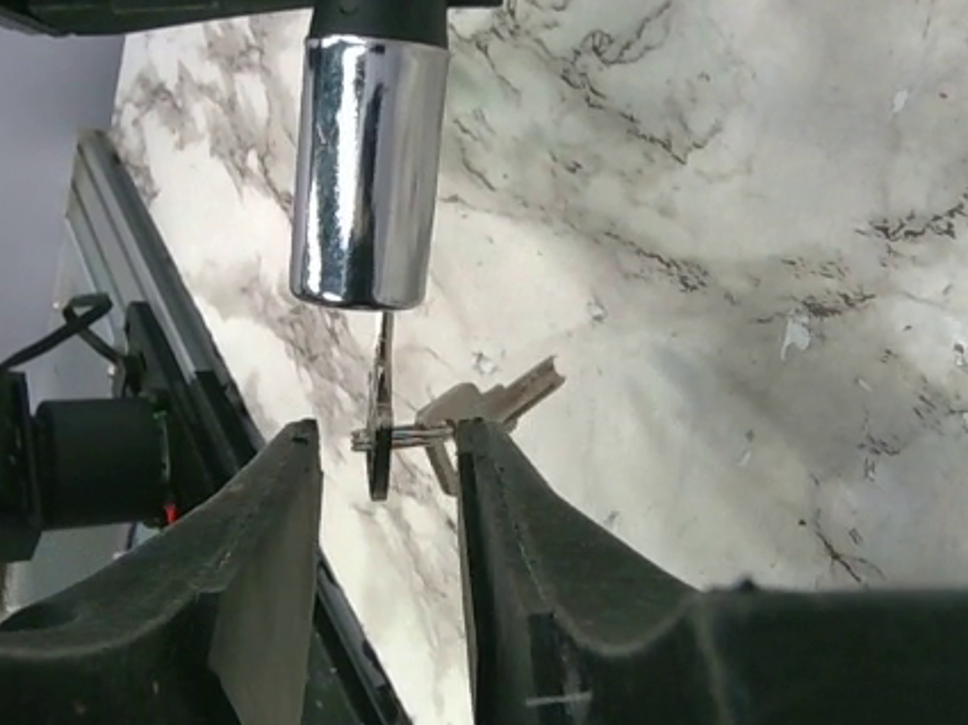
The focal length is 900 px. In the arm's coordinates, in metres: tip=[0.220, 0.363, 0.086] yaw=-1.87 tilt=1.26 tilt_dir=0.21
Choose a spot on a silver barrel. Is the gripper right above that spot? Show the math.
Silver barrel: at (372, 92)
Going straight down, the gripper lands at: (682, 435)
Offset right in the picture ≈ 0.024 m (measured parallel to the ground, though from here the point appears left of the landing spot)
Offset up in the picture ≈ 0.049 m
Picture right, in the arm's axes = (cos(yaw), sin(yaw)) = (cos(-1.87), sin(-1.87)) = (-0.295, -0.956)
Picture up, in the arm's axes = (-sin(yaw), cos(yaw)) = (0.956, -0.295)
Move = offset right × picture right + offset up × picture up = 0.024 × (-0.295, -0.956) + 0.049 × (0.956, -0.295) = (0.040, -0.037) m
Goal = tip + move = (0.220, 0.363) + (0.040, -0.037) = (0.260, 0.326) m
Distance to move = √(0.040² + (-0.037)²) = 0.054 m
Lined up (within 0.02 m)? 0.054 ≥ 0.02, so no
